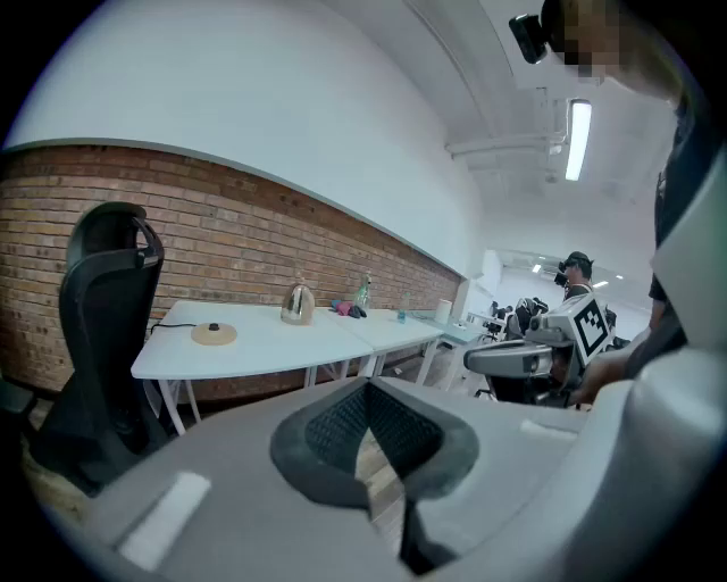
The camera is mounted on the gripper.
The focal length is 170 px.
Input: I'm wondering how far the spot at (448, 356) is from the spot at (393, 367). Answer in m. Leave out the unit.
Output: 1.46
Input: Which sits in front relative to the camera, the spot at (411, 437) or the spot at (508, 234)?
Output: spot at (411, 437)
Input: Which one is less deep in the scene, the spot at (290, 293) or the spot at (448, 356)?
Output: spot at (290, 293)
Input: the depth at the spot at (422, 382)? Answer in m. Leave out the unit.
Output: 1.31
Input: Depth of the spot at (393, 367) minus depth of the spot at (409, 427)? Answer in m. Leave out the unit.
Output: 1.99
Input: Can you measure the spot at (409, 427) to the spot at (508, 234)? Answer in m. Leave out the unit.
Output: 4.04
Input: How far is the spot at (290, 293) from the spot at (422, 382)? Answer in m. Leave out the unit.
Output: 1.24
